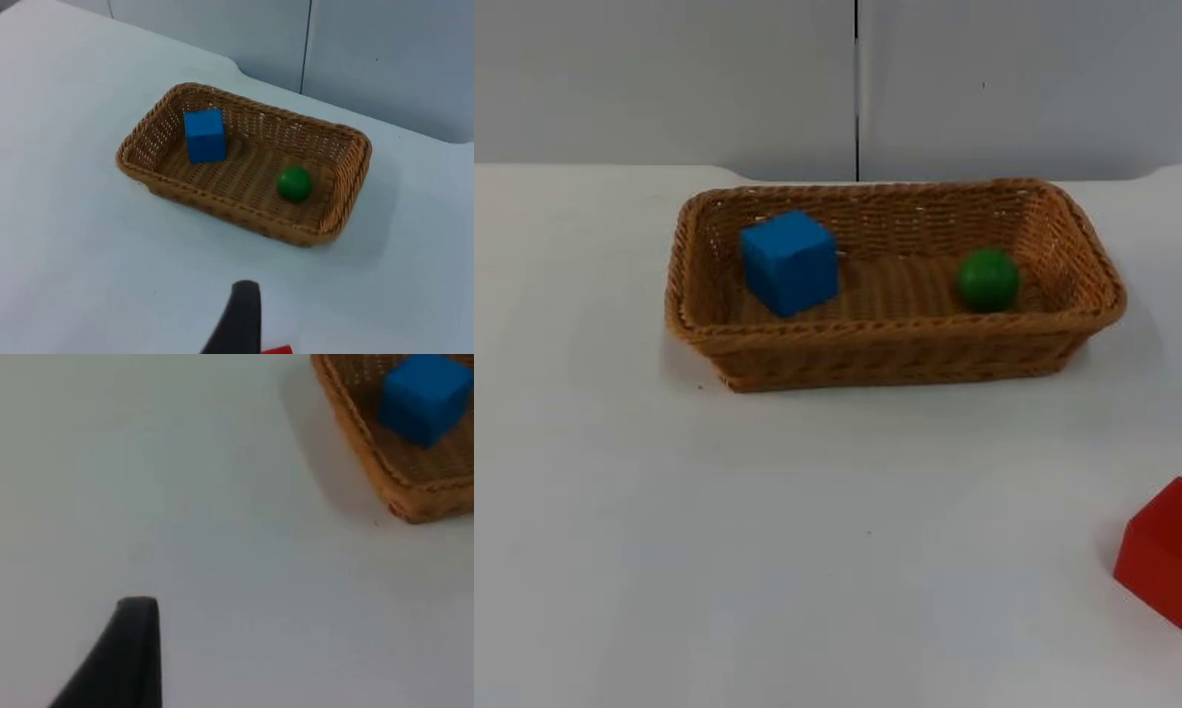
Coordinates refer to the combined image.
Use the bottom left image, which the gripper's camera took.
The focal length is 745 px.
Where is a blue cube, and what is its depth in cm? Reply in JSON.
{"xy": [425, 394], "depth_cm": 56.3}
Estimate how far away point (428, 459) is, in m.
0.589
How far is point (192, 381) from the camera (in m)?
0.676
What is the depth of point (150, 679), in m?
0.094
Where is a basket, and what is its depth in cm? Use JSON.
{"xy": [418, 487], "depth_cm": 50.7}
